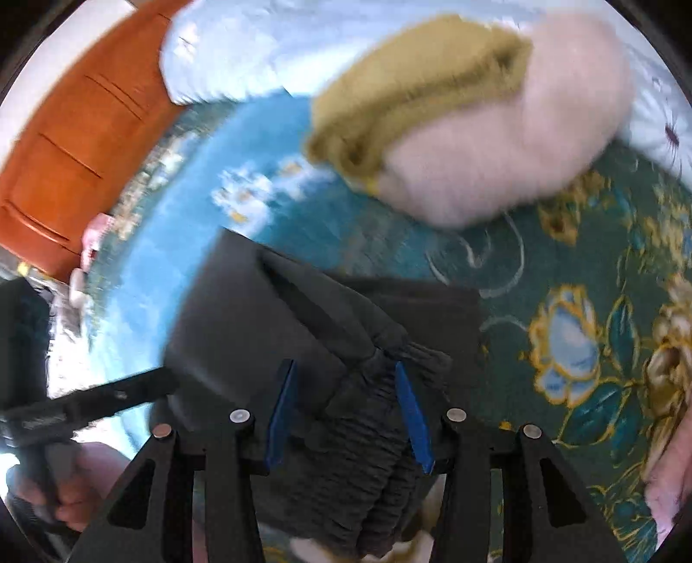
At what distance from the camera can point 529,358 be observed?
14.7 cm

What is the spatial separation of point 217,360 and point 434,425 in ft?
0.44

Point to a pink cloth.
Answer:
(671, 477)

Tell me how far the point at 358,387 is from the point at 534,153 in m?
0.21

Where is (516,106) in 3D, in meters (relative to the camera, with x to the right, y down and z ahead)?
(0.154, -0.172, 0.154)

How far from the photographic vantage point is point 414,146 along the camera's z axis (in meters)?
0.16

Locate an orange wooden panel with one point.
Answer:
(74, 130)

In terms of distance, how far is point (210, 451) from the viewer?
57mm

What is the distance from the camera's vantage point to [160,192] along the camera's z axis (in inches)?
19.72

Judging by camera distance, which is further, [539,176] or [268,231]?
[268,231]

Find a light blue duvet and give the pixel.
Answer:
[242, 52]

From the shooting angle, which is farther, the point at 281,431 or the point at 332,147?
the point at 332,147

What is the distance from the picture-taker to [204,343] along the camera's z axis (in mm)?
158

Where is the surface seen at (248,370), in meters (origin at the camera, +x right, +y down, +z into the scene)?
(-0.056, 0.042, 0.143)

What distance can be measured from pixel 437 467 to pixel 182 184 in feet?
2.03

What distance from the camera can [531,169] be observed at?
14.3cm

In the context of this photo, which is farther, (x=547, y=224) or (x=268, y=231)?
(x=268, y=231)

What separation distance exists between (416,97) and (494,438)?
24.1cm

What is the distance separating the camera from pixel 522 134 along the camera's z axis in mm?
150

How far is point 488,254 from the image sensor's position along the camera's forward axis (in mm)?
183
